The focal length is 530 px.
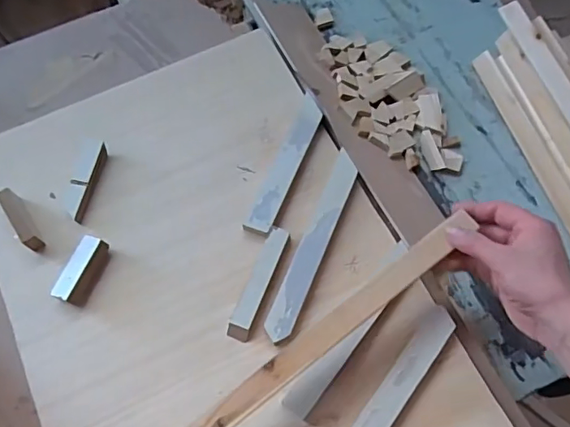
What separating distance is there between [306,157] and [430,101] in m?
0.201

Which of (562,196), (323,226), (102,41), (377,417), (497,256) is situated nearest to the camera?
(497,256)

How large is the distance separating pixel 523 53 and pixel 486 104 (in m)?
0.078

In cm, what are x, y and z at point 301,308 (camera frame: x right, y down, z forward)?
(1.8, 10.2, 57.0)

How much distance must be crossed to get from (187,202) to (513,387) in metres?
0.424

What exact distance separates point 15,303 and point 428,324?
0.453 metres

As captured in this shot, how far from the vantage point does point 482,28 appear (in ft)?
2.554

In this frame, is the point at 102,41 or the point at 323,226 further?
the point at 102,41

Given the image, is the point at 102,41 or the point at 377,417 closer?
the point at 377,417

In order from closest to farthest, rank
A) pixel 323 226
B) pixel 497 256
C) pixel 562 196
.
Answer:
pixel 497 256 → pixel 323 226 → pixel 562 196

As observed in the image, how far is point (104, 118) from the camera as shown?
2.134 feet

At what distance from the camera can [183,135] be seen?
65.7 cm

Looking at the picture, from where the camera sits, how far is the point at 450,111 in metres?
0.727

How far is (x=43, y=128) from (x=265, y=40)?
0.311 m

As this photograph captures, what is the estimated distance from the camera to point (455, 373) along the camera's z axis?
54.9 cm

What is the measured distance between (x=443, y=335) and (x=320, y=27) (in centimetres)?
47.8

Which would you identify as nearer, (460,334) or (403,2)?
(460,334)

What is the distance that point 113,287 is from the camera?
23.12 inches

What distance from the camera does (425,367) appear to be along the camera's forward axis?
537 millimetres

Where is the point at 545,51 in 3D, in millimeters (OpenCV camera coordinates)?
(340, -212, 689)

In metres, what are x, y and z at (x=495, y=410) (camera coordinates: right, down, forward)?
(0.214, 0.200, 0.535)

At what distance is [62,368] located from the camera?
556 millimetres

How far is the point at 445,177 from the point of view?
687mm
